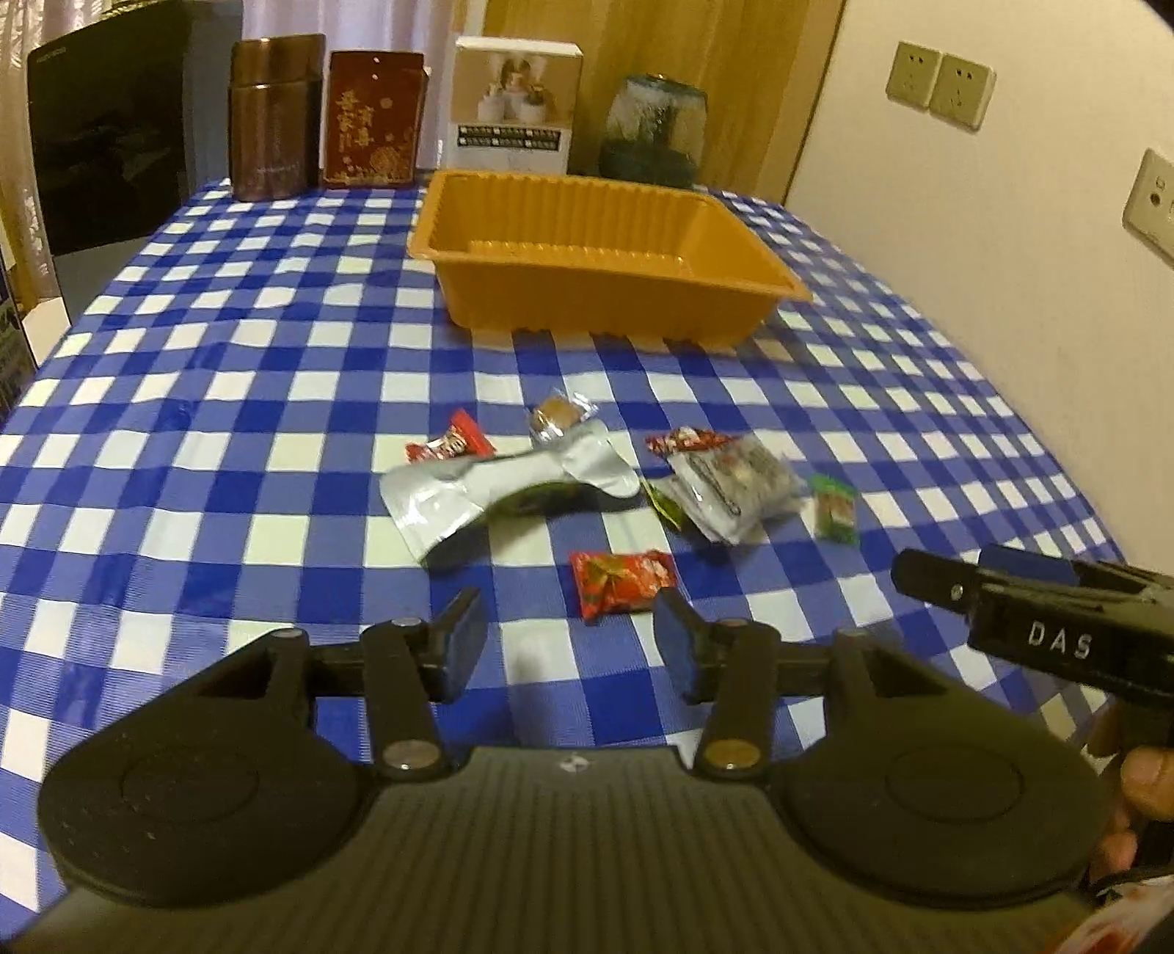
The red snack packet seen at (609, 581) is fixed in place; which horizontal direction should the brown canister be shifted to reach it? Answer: right
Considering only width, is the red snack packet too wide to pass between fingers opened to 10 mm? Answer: yes
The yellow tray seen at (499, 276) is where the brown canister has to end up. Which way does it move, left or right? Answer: right
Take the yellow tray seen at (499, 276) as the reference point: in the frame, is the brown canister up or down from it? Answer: up
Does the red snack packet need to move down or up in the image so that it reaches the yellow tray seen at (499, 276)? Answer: up
